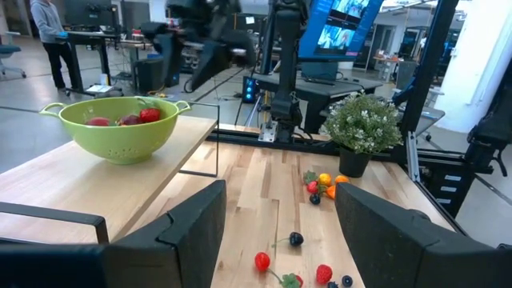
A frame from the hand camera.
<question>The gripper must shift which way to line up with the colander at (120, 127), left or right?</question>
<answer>left</answer>
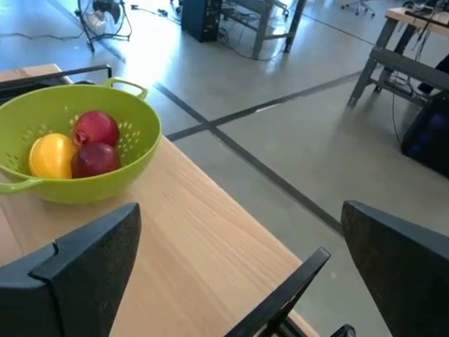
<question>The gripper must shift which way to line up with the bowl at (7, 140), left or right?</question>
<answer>left</answer>
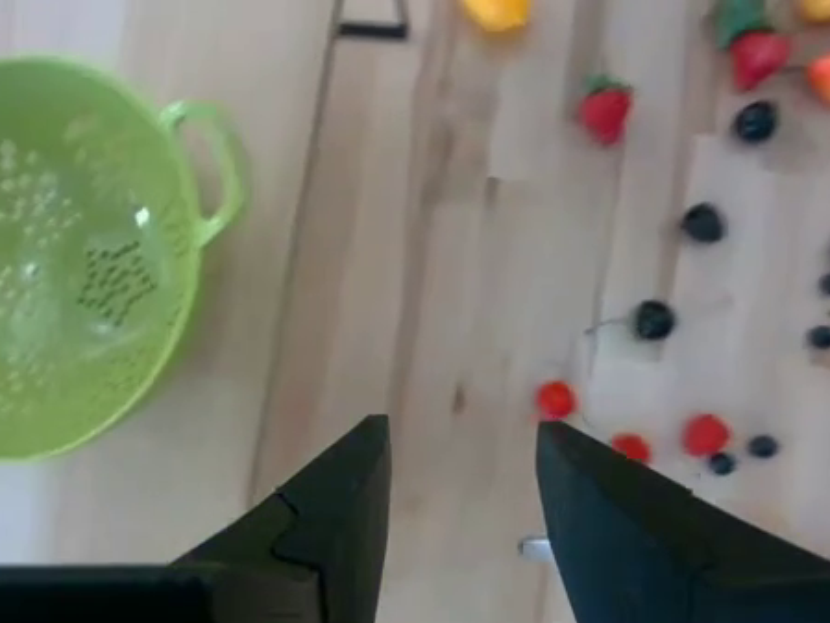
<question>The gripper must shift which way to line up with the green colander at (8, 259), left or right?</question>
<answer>left</answer>
